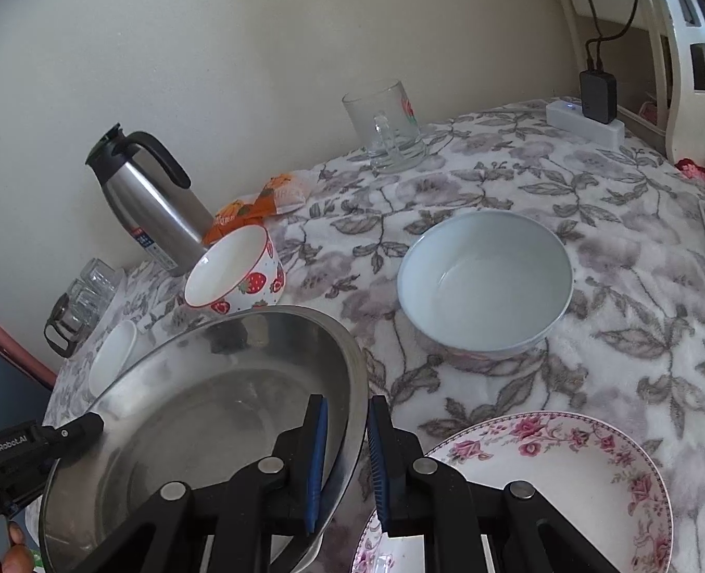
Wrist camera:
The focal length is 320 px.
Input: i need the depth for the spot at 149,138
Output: It's about 13.6 in away.
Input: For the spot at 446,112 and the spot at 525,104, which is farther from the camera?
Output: The spot at 446,112 is further away.
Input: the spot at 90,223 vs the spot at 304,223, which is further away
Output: The spot at 90,223.
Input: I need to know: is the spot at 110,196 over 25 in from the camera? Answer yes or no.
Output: no
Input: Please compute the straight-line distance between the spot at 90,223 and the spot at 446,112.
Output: approx 32.1 in
